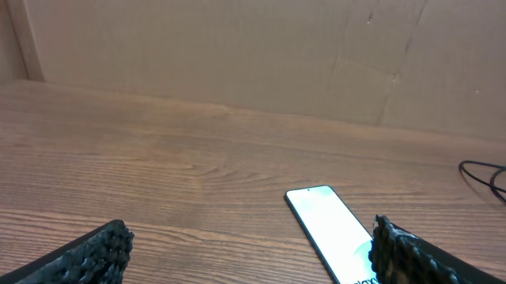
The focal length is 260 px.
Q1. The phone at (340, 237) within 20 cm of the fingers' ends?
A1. no

